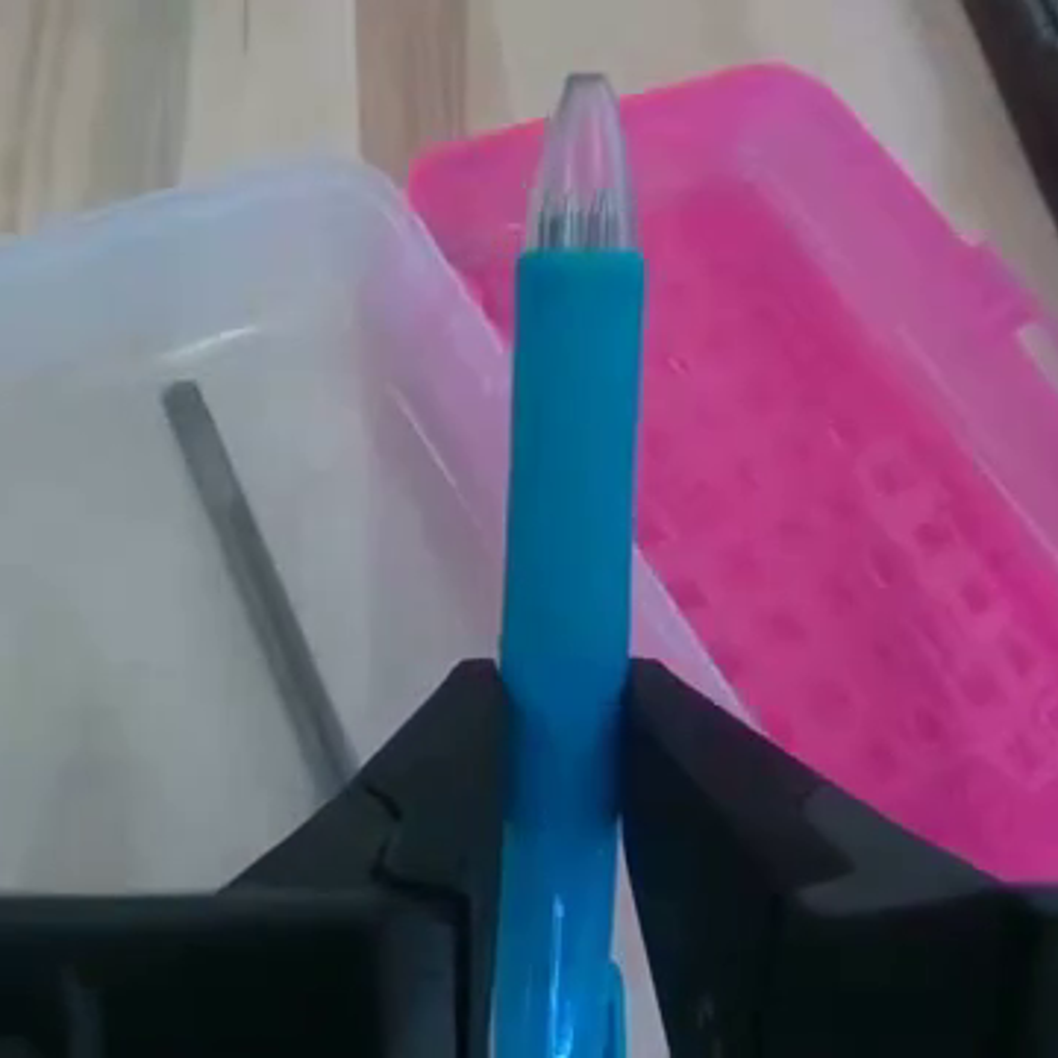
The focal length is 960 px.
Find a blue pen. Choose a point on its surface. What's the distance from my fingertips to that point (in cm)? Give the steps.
Where the fingertips would meet: pixel (550, 700), depth ≈ 10.9 cm
Blue pen: pixel (583, 268), depth ≈ 9.1 cm
Ahead = object depth - fingertip depth = 9.1 - 10.9 = -1.8 cm
Right of the fingertips ≈ 0.1 cm
Down from the fingertips ≈ -4.4 cm
Straight-line distance = sqrt(ahead^2 + right^2 + down^2) = sqrt((-1.8)^2 + 0.1^2 + (-4.4)^2) = 4.8 cm
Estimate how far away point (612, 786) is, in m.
0.095
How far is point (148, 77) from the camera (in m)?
0.239
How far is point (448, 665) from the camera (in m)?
0.188
